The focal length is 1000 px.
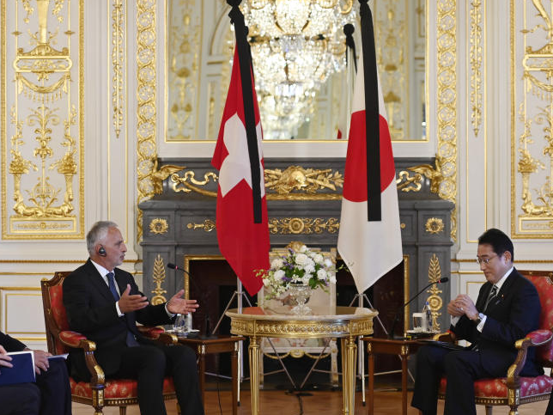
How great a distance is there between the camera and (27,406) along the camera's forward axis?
4298 mm

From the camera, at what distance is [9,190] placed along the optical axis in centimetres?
792

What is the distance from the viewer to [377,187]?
22.3 feet

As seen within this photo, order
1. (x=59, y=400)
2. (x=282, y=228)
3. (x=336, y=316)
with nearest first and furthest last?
1. (x=59, y=400)
2. (x=336, y=316)
3. (x=282, y=228)

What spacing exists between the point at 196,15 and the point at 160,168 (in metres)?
1.29

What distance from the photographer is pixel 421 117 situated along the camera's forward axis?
8008mm

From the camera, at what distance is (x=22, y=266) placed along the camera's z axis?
25.8 feet

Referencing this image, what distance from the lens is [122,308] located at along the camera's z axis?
5.50m

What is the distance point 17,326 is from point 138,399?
2.82 meters

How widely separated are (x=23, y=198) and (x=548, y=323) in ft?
13.9

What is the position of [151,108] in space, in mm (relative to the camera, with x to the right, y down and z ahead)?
(-997, -788, 7963)

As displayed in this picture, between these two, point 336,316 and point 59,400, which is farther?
point 336,316

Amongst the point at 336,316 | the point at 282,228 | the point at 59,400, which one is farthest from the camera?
the point at 282,228

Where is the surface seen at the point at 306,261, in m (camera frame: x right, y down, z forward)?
(0.18, 0.32, 5.99)

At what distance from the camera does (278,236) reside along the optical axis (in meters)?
7.67

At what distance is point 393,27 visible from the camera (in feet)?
26.6

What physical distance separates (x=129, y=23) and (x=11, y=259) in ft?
6.86

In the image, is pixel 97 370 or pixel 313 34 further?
pixel 313 34

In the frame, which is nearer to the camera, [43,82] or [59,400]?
[59,400]

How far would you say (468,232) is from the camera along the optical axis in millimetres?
7933

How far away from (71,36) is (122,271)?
266 centimetres

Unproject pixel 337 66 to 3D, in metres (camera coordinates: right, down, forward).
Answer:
(0.49, -1.12, 7.97)

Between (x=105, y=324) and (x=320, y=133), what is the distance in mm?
3030
